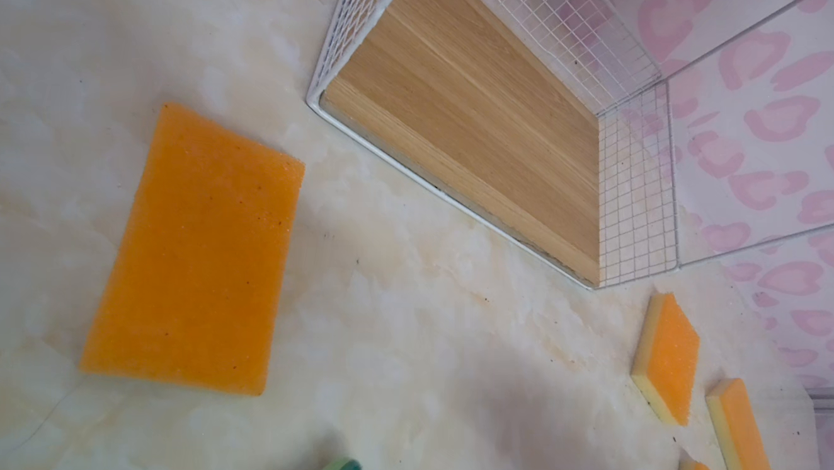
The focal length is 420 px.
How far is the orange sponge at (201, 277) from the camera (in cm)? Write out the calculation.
True span ≈ 11.2 cm
Edges: (170, 381), (245, 138)
Span in pixels = √((245 − 170)² + (381 − 138)²) = 254 px
Distance from the camera = focal length × true span ÷ span in pixels = 420 × 11.2 ÷ 254 = 18.5 cm
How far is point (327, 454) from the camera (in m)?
0.222
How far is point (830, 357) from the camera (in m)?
0.715
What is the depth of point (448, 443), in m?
0.270
